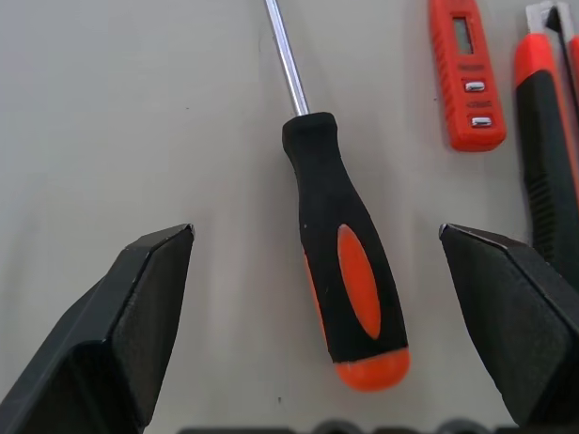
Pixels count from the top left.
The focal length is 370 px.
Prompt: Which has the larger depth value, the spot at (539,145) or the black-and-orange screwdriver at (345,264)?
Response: the spot at (539,145)

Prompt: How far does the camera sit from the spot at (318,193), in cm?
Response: 11.5cm

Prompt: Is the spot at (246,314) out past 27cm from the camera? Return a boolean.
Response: false

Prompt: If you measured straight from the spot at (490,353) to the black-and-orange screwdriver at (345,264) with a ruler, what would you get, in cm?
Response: 4.2cm

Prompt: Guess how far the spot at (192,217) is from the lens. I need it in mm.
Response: 127mm

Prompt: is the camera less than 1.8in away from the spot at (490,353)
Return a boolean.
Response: false

